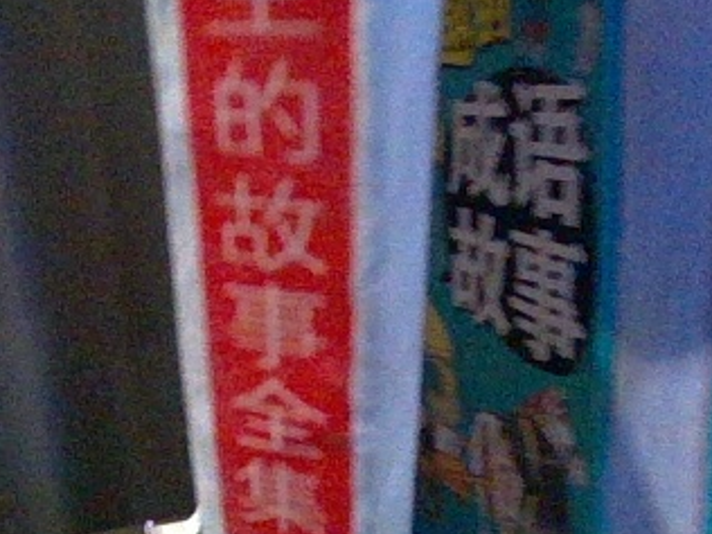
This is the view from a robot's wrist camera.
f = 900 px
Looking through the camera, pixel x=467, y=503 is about 34 centimeters away.
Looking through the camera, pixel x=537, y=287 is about 27 centimeters away.
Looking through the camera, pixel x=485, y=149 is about 29 centimeters away.
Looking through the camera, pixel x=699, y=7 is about 24 centimeters away.
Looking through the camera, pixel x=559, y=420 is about 27 centimeters away.
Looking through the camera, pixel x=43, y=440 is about 49 centimeters away.
